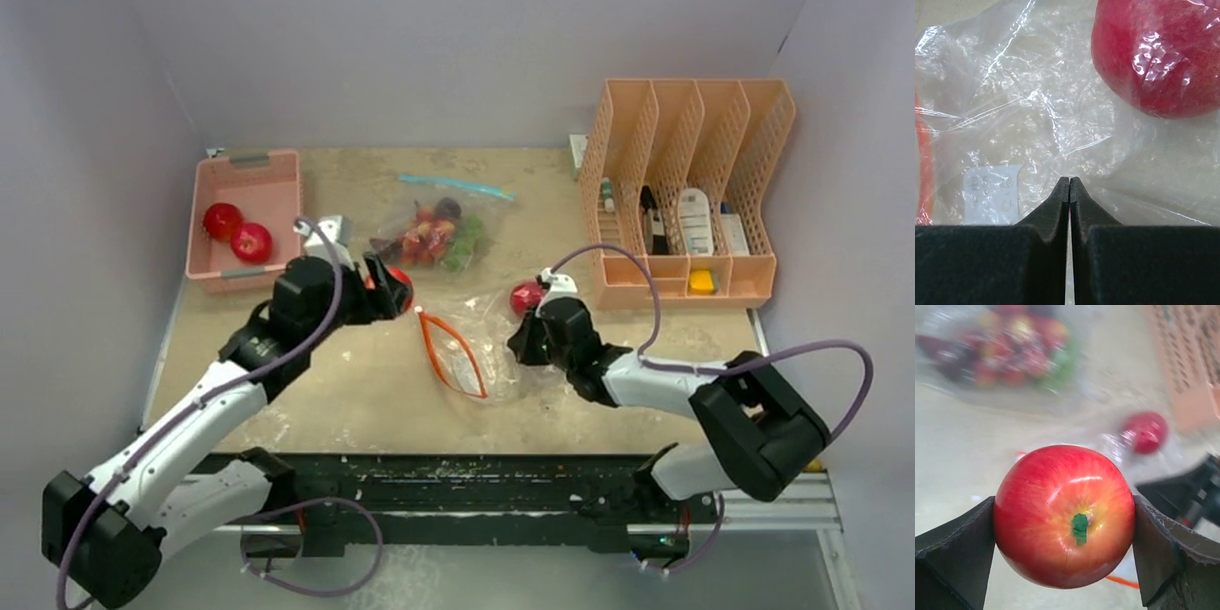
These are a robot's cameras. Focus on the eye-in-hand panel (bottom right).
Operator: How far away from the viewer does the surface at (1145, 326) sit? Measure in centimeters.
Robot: 52.2
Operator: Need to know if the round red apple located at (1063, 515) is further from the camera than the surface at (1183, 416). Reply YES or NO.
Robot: NO.
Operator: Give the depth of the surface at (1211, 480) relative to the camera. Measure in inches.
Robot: 11.7
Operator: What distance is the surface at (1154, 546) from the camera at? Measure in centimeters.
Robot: 9.5
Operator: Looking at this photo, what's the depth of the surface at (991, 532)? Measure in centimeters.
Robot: 12.3
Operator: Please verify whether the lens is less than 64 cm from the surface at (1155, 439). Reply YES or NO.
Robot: YES.
